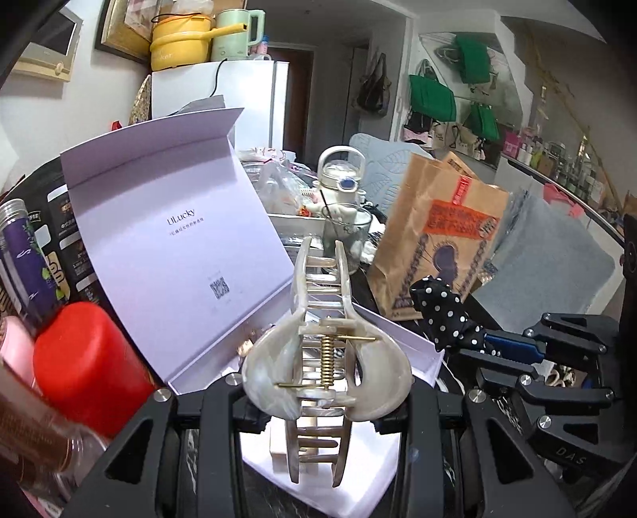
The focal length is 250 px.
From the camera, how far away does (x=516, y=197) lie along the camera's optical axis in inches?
44.76

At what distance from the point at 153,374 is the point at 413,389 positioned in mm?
247

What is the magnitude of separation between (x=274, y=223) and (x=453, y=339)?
313mm

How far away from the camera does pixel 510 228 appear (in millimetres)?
1223

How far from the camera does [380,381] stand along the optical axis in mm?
70

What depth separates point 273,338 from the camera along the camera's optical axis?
0.07 meters

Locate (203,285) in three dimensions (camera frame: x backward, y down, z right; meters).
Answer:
(-0.239, 0.017, -0.120)

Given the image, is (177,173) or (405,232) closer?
(177,173)

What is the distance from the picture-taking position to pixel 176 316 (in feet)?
0.69

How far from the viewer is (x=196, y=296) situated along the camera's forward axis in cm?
23.1

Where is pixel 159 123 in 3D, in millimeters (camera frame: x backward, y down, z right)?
(-175, -147, -159)

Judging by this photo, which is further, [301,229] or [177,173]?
[301,229]

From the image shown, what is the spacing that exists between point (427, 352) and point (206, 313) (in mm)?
262

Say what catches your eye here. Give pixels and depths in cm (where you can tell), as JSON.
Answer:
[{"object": "open lilac gift box", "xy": [175, 239], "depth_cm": 22.2}, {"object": "scrunchie", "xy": [442, 311], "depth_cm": 11.7}, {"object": "white bottle", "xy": [340, 175], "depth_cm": 43.8}, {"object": "red can", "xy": [87, 366]}]

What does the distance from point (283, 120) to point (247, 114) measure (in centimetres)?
14.6

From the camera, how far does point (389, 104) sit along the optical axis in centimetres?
165.2

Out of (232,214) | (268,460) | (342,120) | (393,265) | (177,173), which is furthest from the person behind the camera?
(342,120)

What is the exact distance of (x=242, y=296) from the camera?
0.891ft
